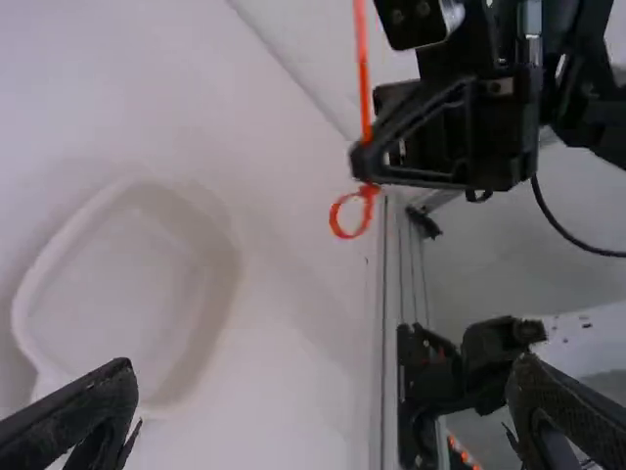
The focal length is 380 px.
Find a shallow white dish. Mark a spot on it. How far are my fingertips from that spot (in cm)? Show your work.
Where the fingertips would meet: pixel (323, 377), depth ≈ 9.5 cm
Shallow white dish: pixel (135, 281), depth ≈ 32.1 cm
Forward = object depth - fingertip depth = 32.1 - 9.5 = 22.6 cm
Right of the fingertips ≈ -15.8 cm
Down from the fingertips ≈ 0.2 cm
Total distance = √(forward² + right² + down²) = √(22.6² + (-15.8)² + 0.2²) = 27.6 cm
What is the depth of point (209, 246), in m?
0.39
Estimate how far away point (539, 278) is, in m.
1.02
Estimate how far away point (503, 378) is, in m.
0.41
